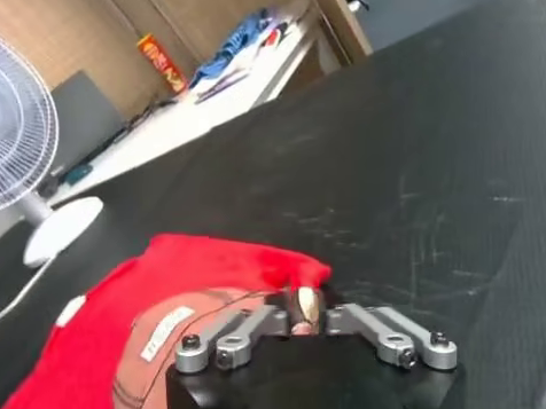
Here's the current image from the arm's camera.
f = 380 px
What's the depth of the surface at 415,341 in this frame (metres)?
0.156m.
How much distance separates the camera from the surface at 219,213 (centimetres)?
40.6cm.
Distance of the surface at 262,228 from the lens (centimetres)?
33.3cm.
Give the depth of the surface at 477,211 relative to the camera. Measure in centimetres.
20.7cm.
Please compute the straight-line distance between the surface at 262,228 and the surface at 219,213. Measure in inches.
3.5in.
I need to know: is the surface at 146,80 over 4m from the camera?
No.
